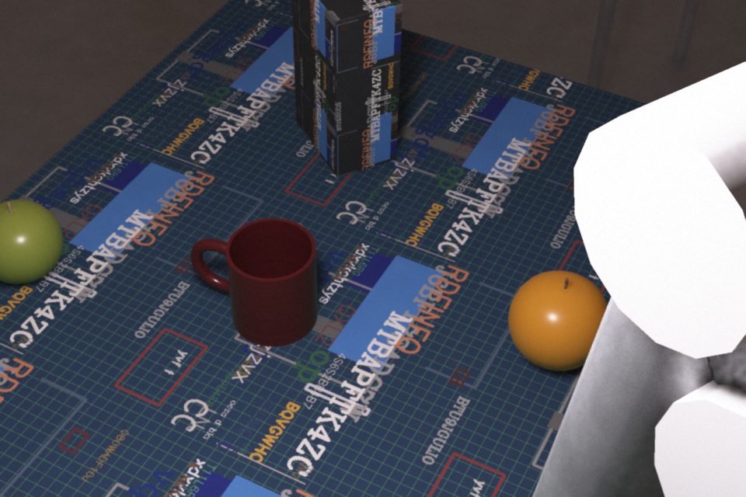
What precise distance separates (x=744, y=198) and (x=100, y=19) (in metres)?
2.355

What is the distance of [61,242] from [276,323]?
19.9cm

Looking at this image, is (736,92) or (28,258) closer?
(736,92)

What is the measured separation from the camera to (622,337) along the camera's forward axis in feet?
1.447

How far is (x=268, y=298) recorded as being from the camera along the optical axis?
0.890 metres

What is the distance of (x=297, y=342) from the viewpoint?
93.3 cm

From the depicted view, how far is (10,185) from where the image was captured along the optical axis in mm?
2144

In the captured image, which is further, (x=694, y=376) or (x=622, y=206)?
(x=694, y=376)

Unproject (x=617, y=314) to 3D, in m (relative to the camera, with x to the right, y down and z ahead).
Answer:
(0.093, 0.025, 0.444)

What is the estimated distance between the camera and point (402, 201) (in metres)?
1.055

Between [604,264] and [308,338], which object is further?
[308,338]

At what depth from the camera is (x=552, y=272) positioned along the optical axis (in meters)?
0.900

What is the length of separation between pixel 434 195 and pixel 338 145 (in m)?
0.098

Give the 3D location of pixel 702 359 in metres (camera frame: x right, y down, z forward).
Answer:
(0.118, 0.040, 0.417)

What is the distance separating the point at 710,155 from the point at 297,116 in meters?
0.809

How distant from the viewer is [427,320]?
0.953m

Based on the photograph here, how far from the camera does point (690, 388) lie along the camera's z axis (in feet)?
1.416
